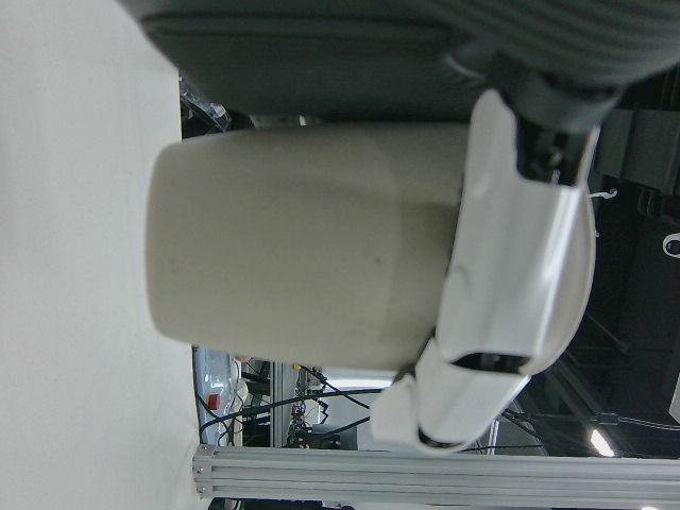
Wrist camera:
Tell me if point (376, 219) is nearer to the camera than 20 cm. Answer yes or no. Yes
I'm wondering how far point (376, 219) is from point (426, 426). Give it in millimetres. roughly 44 mm
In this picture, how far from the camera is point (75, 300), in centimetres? Around 34.6 cm.
